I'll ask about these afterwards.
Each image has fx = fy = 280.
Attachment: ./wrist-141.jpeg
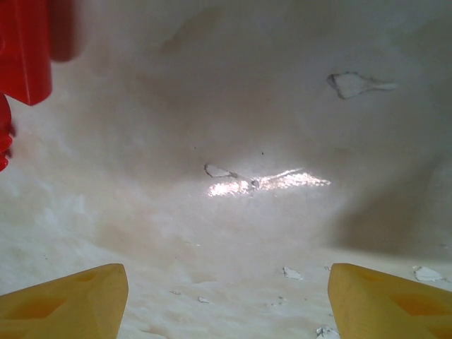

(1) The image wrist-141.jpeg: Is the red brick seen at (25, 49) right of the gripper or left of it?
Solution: left
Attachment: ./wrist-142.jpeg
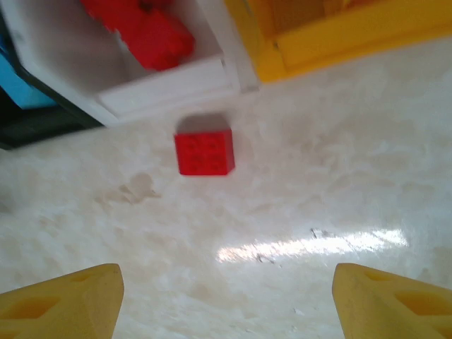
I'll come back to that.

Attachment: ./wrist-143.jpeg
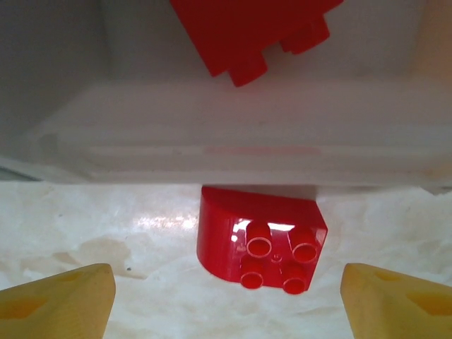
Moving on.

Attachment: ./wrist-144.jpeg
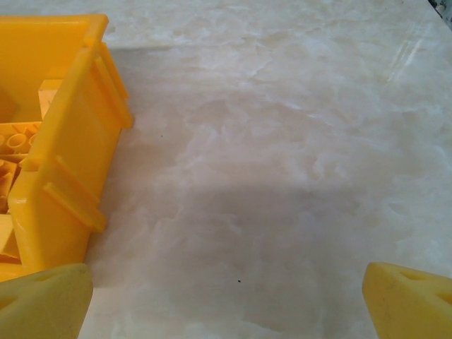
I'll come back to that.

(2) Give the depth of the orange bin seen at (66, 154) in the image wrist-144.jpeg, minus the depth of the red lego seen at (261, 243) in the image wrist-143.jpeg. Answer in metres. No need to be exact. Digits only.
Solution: 0.04
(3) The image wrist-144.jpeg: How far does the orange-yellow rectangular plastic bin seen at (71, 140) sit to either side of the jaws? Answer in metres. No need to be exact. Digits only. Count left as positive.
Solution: +0.08
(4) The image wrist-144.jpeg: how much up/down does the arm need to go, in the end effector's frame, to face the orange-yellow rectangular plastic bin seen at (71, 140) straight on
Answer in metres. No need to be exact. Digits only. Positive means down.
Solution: -0.02
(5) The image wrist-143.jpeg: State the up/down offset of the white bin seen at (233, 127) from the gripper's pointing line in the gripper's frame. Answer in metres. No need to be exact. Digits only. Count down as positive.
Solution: -0.04
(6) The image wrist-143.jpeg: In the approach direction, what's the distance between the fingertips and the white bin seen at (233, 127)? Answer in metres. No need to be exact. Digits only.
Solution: 0.03
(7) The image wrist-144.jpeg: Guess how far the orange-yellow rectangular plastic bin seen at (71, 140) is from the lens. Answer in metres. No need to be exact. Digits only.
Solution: 0.15
